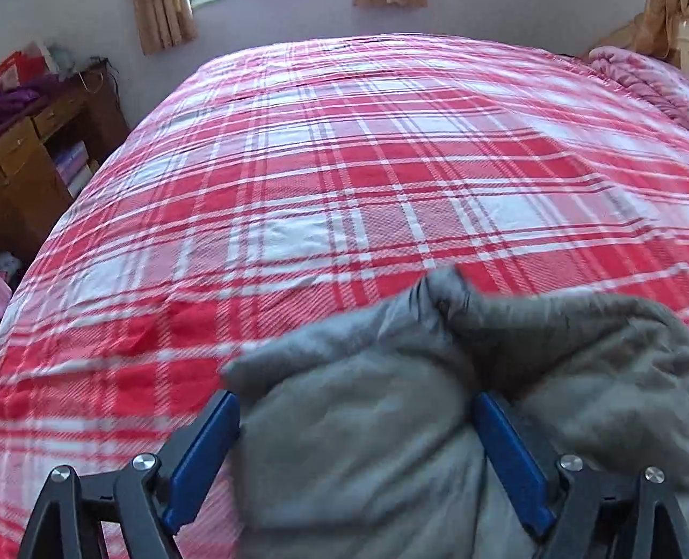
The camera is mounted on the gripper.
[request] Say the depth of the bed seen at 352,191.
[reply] ~10.2 inches
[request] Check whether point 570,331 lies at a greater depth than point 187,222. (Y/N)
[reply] N
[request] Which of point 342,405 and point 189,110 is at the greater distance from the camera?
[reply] point 189,110
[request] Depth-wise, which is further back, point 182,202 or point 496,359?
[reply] point 182,202
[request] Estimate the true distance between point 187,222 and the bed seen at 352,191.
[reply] ~5.5 inches
